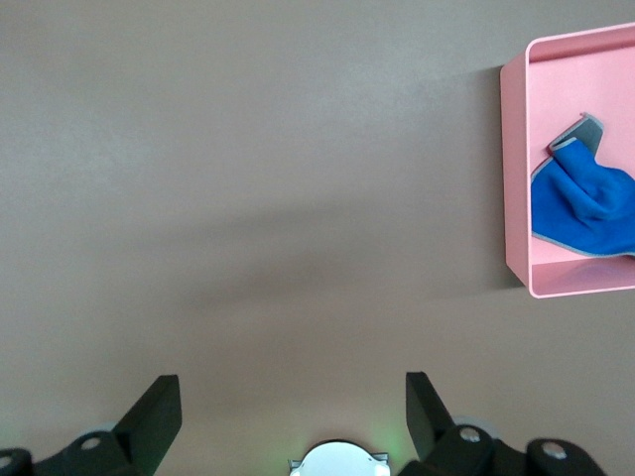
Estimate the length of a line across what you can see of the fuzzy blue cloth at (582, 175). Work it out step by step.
Physical size ≈ 19.9 cm
Edge pixels: (582, 120), (582, 253)
Size in the image = 253 - 120 = 133 px
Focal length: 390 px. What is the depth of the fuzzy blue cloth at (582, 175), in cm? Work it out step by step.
Distance from the camera = focal length · physical size / size in the image = 390 · 19.9 / 133 = 58.4 cm
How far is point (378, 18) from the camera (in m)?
0.528
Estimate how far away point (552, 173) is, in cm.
54.8
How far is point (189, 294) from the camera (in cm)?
65.5
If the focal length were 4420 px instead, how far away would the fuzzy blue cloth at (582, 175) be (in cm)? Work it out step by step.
Distance from the camera = focal length · physical size / size in the image = 4420 · 19.9 / 133 = 661.3 cm
